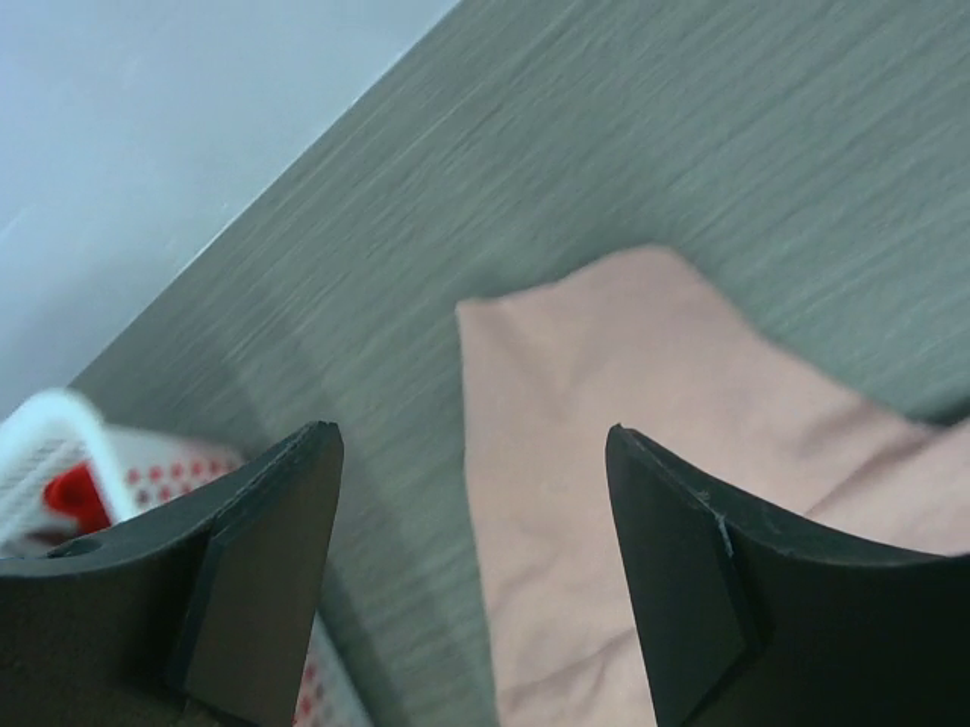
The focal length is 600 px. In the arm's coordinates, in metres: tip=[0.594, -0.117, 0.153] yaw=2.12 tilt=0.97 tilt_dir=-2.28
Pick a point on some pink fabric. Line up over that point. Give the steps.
Pink fabric: pixel (628, 341)
Where the gripper would land: (593, 414)
Error right in the image ≈ 0.015 m
Error up in the image ≈ 0.033 m
Image right, in the arm's axes = (cos(yaw), sin(yaw)) = (cos(2.12), sin(2.12)) = (-0.522, 0.853)
Image up, in the arm's axes = (-sin(yaw), cos(yaw)) = (-0.853, -0.522)
Move = error right × image right + error up × image up = 0.015 × (-0.522, 0.853) + 0.033 × (-0.853, -0.522) = (-0.036, -0.004) m
Goal = tip + move = (0.594, -0.117) + (-0.036, -0.004) = (0.558, -0.121) m
Distance to move = √((-0.036)² + (-0.004)²) = 0.036 m
Lined up already (within 0.02 m)? 0.036 ≥ 0.02, so no
